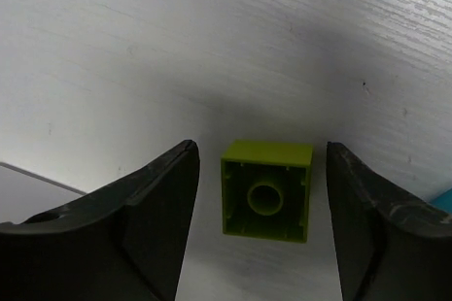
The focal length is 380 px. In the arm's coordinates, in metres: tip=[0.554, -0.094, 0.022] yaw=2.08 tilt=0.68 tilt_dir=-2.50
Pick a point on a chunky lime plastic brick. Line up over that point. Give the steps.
Chunky lime plastic brick: pixel (265, 174)
Spot straight below the gripper: (261, 150)
Gap right in the picture ≈ 0.003 m
Gap up in the picture ≈ -0.004 m
Picture right, in the arm's axes = (cos(yaw), sin(yaw)) = (cos(2.08), sin(2.08)) = (-0.487, 0.873)
Picture up, in the arm's axes = (-sin(yaw), cos(yaw)) = (-0.873, -0.487)
Move = gap right × picture right + gap up × picture up = 0.003 × (-0.487, 0.873) + (-0.004) × (-0.873, -0.487) = (0.002, 0.005) m
Target = tip + move = (0.554, -0.094) + (0.002, 0.005) = (0.556, -0.089) m
Length of the move = √(0.002² + 0.005²) = 0.005 m
Lined up to begin with (within 0.02 m)? 0.005 < 0.02, so yes
